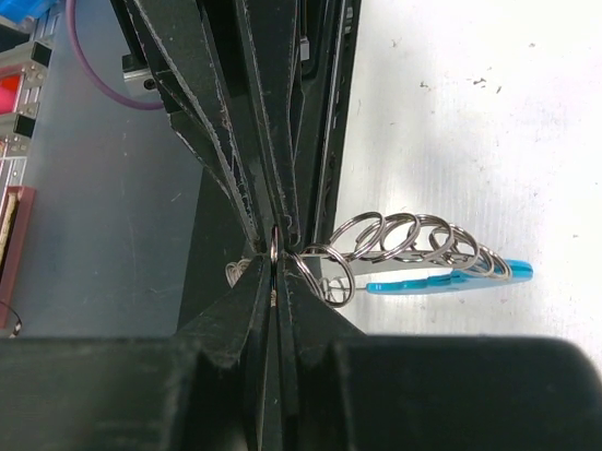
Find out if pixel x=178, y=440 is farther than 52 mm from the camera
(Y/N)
N
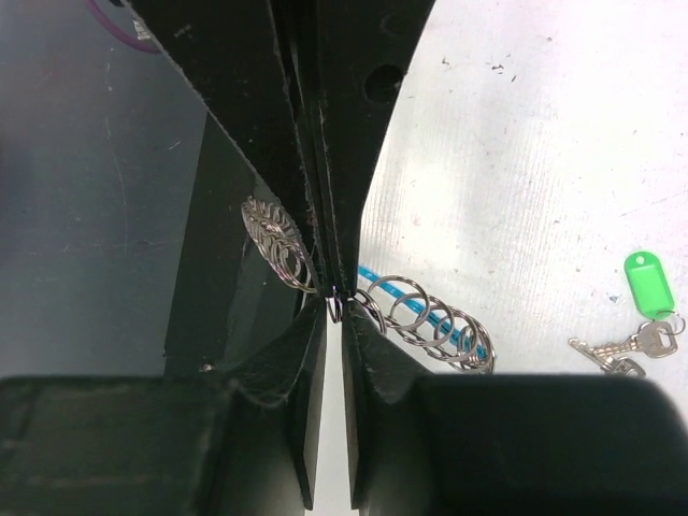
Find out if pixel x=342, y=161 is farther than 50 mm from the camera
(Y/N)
Y
